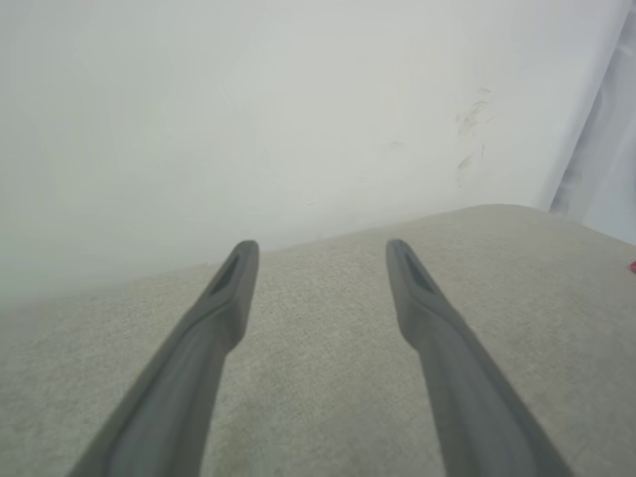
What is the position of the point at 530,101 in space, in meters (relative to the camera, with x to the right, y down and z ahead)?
(0.464, -0.299, 0.665)

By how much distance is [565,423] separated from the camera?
0.562 feet

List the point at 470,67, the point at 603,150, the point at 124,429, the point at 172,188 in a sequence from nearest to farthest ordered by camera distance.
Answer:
the point at 124,429, the point at 172,188, the point at 470,67, the point at 603,150

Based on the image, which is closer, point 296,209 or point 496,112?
point 296,209

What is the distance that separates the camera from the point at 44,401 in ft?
0.568

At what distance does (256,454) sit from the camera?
0.153 metres

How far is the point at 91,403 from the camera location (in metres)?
0.173

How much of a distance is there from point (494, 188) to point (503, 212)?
32.3 cm

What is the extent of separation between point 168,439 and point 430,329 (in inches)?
2.21

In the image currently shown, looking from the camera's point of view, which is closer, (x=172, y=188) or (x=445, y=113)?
(x=172, y=188)

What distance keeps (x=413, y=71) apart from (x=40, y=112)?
1.602 ft

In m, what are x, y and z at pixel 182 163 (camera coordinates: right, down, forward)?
(-0.165, -0.092, 0.398)

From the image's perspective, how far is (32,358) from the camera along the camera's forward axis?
0.659 feet

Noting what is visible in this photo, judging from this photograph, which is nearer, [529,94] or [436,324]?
[436,324]

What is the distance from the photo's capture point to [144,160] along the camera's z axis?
0.377 m

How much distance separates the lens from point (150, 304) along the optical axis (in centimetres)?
25.3

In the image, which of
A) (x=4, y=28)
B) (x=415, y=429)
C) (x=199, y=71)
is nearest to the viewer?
(x=415, y=429)

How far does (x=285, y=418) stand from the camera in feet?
0.557

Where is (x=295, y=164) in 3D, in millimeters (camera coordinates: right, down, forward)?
(-33, -109, 475)

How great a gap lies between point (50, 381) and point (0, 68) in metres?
0.290

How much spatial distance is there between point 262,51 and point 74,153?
23.8 centimetres

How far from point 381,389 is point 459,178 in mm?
589

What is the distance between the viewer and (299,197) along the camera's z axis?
502 mm
